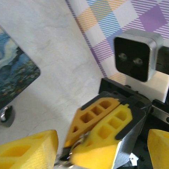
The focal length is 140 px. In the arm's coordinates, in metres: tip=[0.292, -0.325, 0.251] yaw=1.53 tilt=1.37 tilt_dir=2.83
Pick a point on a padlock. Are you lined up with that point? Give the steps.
Padlock: pixel (8, 118)
Spot straight below the gripper: (87, 142)
Offset right in the picture ≈ -0.005 m
Offset up in the picture ≈ 0.085 m
Picture right, in the arm's axes = (cos(yaw), sin(yaw)) = (cos(1.53), sin(1.53)) = (0.041, 0.999)
Picture up, in the arm's axes = (-sin(yaw), cos(yaw)) = (-0.999, 0.041)
Move = offset right × picture right + offset up × picture up = -0.005 × (0.041, 0.999) + 0.085 × (-0.999, 0.041) = (-0.085, -0.002) m
Target = tip + move = (0.292, -0.325) + (-0.085, -0.002) = (0.207, -0.327) m
Distance to move = √((-0.085)² + (-0.002)²) = 0.085 m
Lined up (within 0.02 m)? 0.085 ≥ 0.02, so no
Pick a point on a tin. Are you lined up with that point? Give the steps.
Tin: pixel (12, 77)
Spot straight below the gripper: (87, 142)
Offset right in the picture ≈ -0.043 m
Offset up in the picture ≈ 0.122 m
Picture right, in the arm's axes = (cos(yaw), sin(yaw)) = (cos(1.53), sin(1.53)) = (0.041, 0.999)
Picture up, in the arm's axes = (-sin(yaw), cos(yaw)) = (-0.999, 0.041)
Move = offset right × picture right + offset up × picture up = -0.043 × (0.041, 0.999) + 0.122 × (-0.999, 0.041) = (-0.124, -0.038) m
Target = tip + move = (0.292, -0.325) + (-0.124, -0.038) = (0.168, -0.363) m
Distance to move = √((-0.124)² + (-0.038)²) = 0.130 m
Lined up (within 0.02 m)? 0.130 ≥ 0.02, so no
